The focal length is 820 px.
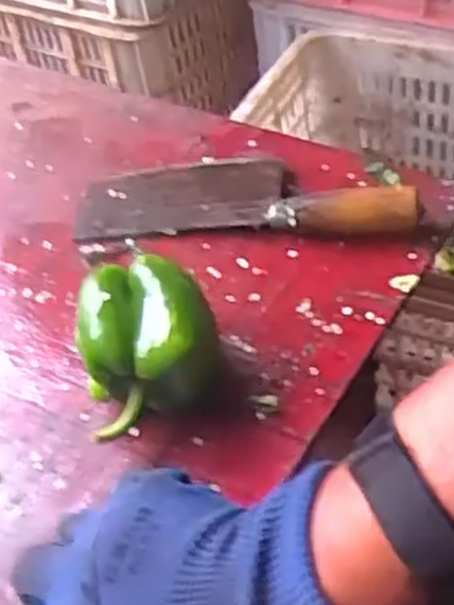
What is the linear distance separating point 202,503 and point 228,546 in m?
0.027

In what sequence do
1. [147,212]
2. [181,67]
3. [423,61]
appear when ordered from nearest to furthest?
[147,212] → [423,61] → [181,67]

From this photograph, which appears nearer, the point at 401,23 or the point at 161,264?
the point at 161,264

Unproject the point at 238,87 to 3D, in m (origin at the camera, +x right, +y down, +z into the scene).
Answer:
(0.015, -0.285, 1.080)

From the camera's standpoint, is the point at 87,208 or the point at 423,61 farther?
the point at 423,61

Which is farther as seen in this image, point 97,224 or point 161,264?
point 97,224

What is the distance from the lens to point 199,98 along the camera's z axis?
1.031 metres

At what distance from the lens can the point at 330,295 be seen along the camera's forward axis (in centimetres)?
52.1

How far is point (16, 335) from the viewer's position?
535mm

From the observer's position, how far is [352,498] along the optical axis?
0.288 meters

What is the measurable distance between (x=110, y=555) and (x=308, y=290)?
0.829ft

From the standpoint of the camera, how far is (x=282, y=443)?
17.79 inches

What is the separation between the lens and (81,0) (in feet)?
3.076

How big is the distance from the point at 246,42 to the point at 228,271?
605 millimetres

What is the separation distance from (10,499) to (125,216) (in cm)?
22.4

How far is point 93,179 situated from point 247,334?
0.208 meters

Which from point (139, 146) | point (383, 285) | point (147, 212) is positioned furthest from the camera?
point (139, 146)

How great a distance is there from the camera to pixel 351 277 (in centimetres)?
53.0

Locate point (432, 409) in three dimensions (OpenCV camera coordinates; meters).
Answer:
(0.073, 0.038, 0.288)

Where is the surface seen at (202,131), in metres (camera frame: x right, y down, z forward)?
(-0.020, -0.137, 0.656)

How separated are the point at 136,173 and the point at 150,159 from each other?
22 mm

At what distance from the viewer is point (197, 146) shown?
2.130 feet

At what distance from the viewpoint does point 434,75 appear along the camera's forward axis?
0.858 m
